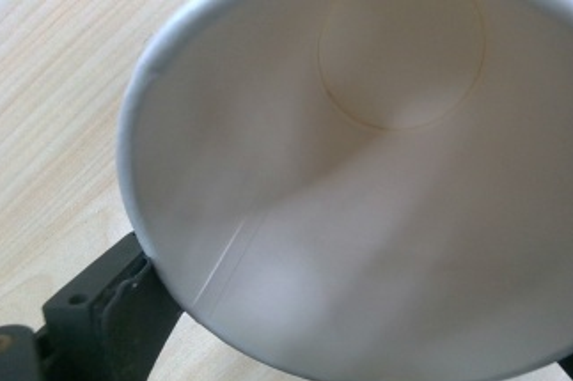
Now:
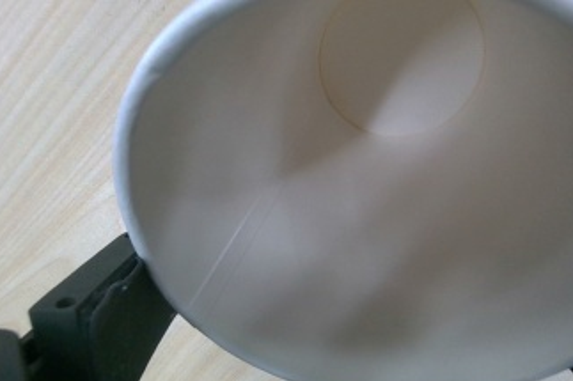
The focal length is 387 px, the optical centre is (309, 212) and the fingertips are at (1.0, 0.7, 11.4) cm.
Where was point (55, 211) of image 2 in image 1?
[42, 226]
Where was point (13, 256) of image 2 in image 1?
out of view
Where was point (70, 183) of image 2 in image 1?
[60, 198]
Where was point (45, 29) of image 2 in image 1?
[56, 63]
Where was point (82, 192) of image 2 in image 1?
[72, 206]
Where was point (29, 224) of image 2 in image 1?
[11, 240]
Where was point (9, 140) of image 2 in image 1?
[5, 159]
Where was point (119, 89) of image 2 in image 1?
[119, 107]
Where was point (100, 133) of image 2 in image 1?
[97, 152]
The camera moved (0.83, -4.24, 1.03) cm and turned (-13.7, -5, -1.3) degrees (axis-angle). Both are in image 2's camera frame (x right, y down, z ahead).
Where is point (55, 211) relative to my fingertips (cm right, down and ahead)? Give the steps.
Same point in image 1: (42, 226)
Lens distortion: small
With the camera's turn undone = (42, 226) rotated by (13.7, 5, 1.3) degrees = (85, 129)
Shift in y = 129 - 211 = -82 px
Pixels from centre = 129 - 212 = -83 px
Depth = (focal length * move down - pixels from centre * move ahead) / shift = (387 * (-4.24) - (-83) * 1.03) / (-82) = (-1640.88 - (-85.49)) / (-82) = -1555.39 / (-82) = 19.0 cm
Right of the camera = (x - centre x) * depth / focal length = (55 - 309) * 19.0 / 387 = -12.5 cm
Down from the camera = (y - centre y) * depth / focal length = (211 - 212) * 19.0 / 387 = 0.0 cm
Offset = (right, down, depth) - fingertips = (-12.5, 0.0, 19.0) - (1.0, 0.7, 11.4) = (-13.5, -0.7, 7.6) cm
Is that point where the fingertips would close? no
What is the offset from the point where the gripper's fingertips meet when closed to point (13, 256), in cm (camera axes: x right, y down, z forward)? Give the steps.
Same point in image 1: out of view, so can't triangulate
Depth by eye ≈ 19.6 cm
Right of the camera ≈ -15.2 cm
Down from the camera ≈ 2.2 cm
Offset = (right, down, depth) - fingertips = (-15.2, 2.2, 19.6) - (1.0, 0.7, 11.4) = (-16.2, 1.5, 8.2) cm
Is that point where the fingertips would close? no
